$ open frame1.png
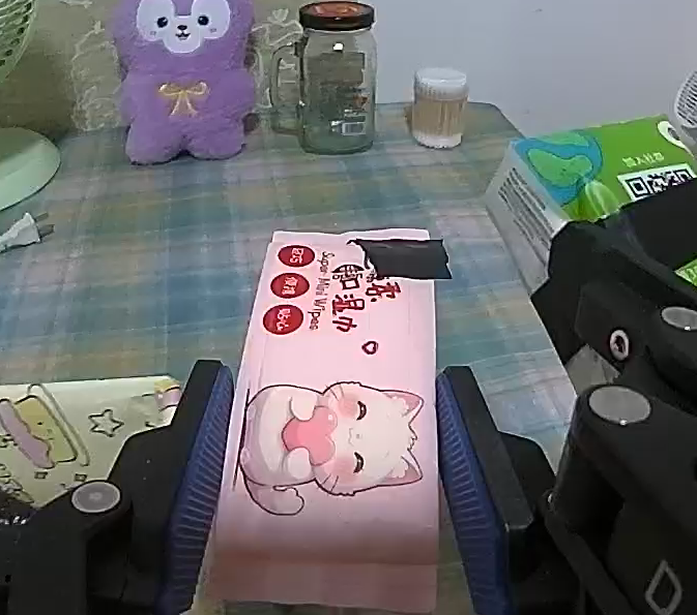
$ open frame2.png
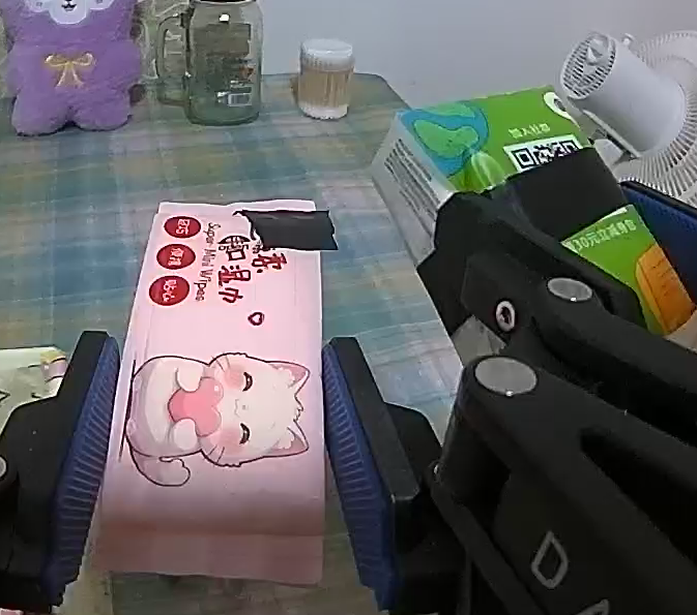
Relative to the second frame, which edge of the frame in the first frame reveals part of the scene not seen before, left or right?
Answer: left
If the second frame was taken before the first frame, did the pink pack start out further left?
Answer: yes
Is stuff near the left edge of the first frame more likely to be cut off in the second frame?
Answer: yes
